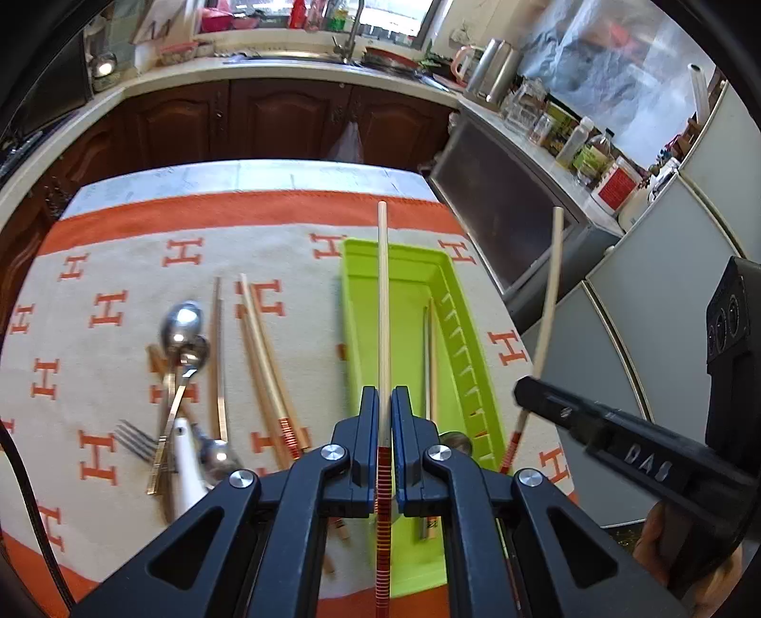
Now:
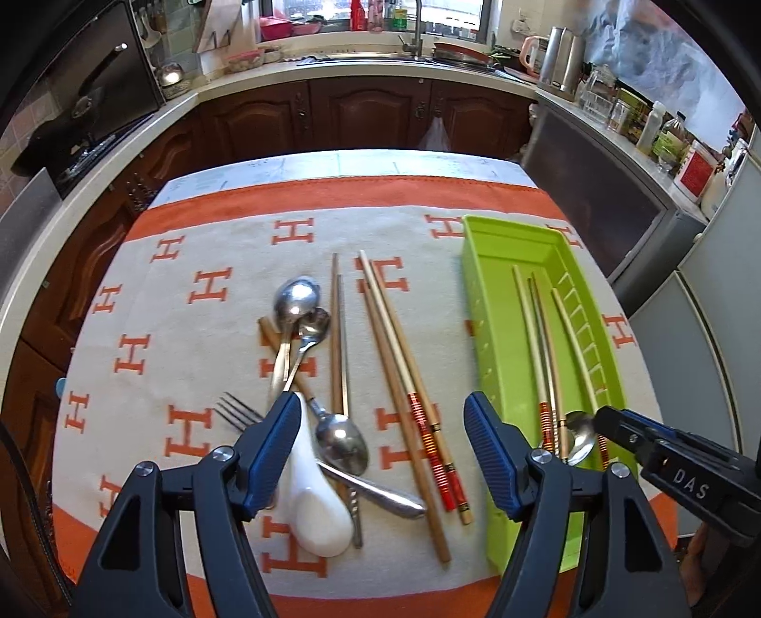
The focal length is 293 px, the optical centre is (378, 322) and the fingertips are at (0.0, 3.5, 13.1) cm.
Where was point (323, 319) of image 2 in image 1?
[202, 347]
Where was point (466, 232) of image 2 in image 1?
[343, 255]
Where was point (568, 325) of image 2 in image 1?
[445, 348]
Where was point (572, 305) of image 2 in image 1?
[451, 327]
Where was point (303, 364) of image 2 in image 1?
[187, 391]
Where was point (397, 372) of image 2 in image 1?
[269, 398]
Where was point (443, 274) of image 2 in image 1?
[321, 296]
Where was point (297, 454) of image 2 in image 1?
[187, 476]
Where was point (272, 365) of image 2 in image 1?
[160, 392]
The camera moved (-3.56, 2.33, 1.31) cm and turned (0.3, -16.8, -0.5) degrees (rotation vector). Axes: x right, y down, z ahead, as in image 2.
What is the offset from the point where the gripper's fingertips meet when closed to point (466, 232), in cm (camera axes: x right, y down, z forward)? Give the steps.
Match in image 1: (343, 255)
Lens distortion: too large to triangulate
Depth by eye: about 24.7 cm
Right of the camera: about 7.9 cm
Down from the camera: about -8.1 cm
From the fingertips = (right, down, depth) - fingertips = (7.9, -8.1, 24.7) - (0.0, 3.5, 13.1) = (7.9, -11.6, 11.6) cm
Would the fingertips close on that exact spot? no
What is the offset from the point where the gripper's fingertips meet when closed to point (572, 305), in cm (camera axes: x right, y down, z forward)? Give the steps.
Match in image 1: (451, 327)
Lens distortion: too large to triangulate
Depth by eye: about 23.9 cm
Right of the camera: about 18.8 cm
Down from the camera: about -1.6 cm
From the fingertips = (right, down, depth) - fingertips = (18.8, -1.6, 23.9) - (0.0, 3.5, 13.1) = (18.8, -5.1, 10.8) cm
Would the fingertips close on that exact spot? no
